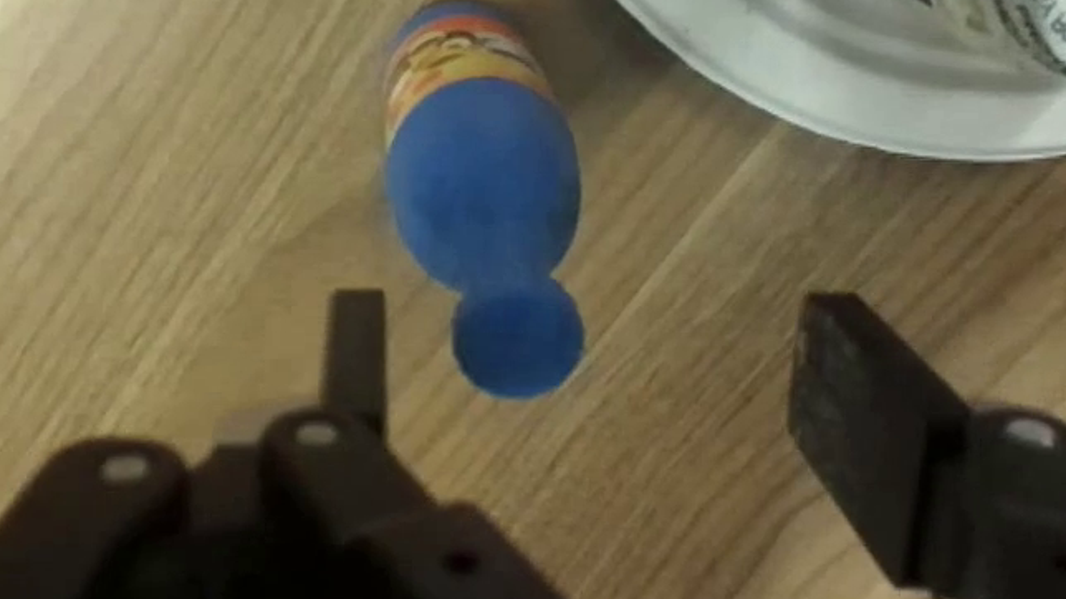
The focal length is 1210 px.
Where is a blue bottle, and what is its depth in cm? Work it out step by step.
Pixel: (477, 131)
Edge pixels: (390, 201), (580, 197)
Size in the image = √((580 − 390)² + (201 − 197)²) = 190 px
True size ≈ 3.0 cm
Distance = focal length × true size / size in the image = 1210 × 3.0 / 190 = 19.1 cm
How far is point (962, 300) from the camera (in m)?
0.28
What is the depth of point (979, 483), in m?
0.11
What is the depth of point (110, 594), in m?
0.10
